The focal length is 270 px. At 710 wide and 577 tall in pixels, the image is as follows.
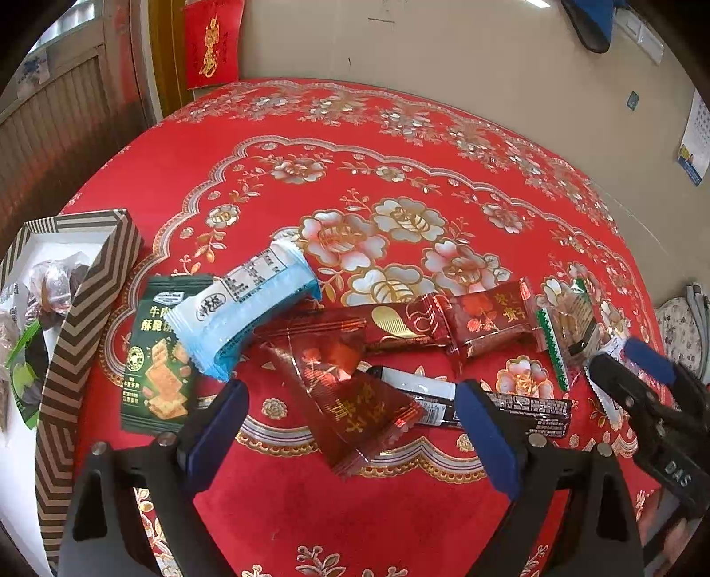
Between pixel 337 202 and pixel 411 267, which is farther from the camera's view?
pixel 337 202

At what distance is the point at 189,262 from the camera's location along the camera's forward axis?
6.21 inches

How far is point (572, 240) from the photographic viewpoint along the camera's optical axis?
235 millimetres

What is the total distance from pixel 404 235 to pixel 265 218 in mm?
102

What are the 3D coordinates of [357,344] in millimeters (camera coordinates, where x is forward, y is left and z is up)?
(111, -3, -16)

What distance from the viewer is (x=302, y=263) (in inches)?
5.56

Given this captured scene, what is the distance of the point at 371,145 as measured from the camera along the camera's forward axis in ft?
0.85

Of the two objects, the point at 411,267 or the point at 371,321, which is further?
the point at 411,267

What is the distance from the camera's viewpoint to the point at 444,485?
11.1 cm

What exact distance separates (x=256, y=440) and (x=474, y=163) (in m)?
0.35

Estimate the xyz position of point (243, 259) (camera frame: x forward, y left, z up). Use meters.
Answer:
(0.163, 0.068, 0.030)

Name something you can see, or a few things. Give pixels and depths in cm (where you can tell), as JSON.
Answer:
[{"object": "green cracker packet", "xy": [155, 377], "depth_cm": 11.0}, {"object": "striped box", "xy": [84, 337]}, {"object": "red cloth", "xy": [311, 511], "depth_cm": 10.0}, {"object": "long black bar", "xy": [524, 406], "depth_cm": 12.6}]

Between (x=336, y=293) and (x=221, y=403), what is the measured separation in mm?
92

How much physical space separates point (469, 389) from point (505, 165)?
0.34 meters

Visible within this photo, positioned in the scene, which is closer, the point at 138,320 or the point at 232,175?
the point at 138,320

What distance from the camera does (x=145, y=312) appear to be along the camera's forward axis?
0.408 feet

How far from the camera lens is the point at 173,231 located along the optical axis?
0.557 feet

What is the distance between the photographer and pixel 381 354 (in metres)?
0.14
